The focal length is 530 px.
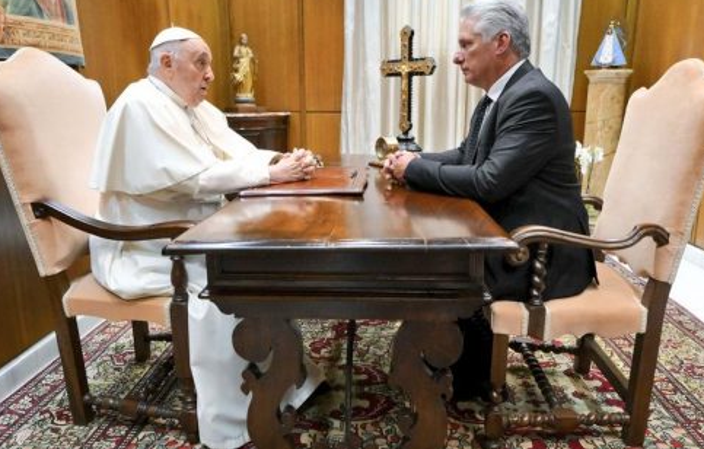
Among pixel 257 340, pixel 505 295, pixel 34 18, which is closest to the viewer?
pixel 257 340

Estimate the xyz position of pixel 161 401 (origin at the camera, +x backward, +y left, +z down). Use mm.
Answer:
(-2037, 731, 677)

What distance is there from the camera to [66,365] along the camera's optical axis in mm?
1847

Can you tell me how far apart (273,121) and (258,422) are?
138 inches

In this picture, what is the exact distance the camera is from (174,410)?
1.83 meters

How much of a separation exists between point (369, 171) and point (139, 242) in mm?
917

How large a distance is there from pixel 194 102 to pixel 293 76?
9.89ft

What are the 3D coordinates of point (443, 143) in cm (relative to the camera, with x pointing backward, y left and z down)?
(-485, -83, -74)

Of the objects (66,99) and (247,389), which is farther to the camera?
(66,99)

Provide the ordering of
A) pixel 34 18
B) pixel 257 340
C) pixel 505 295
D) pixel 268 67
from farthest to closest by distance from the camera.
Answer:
pixel 268 67 → pixel 34 18 → pixel 505 295 → pixel 257 340

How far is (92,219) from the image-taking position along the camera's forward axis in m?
1.66

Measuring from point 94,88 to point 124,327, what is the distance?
1262 millimetres

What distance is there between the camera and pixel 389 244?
1077 mm

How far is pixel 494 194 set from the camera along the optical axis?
64.1 inches

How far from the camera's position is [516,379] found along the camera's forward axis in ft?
7.35

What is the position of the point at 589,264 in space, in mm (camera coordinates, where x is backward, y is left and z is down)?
(-1765, -778, 131)

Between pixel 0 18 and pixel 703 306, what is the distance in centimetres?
370

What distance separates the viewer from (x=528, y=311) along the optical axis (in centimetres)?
161

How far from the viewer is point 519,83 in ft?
5.55

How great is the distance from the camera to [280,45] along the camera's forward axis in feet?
15.8

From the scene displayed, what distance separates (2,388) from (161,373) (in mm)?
616

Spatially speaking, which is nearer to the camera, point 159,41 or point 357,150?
point 159,41

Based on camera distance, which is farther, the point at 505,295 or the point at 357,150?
the point at 357,150
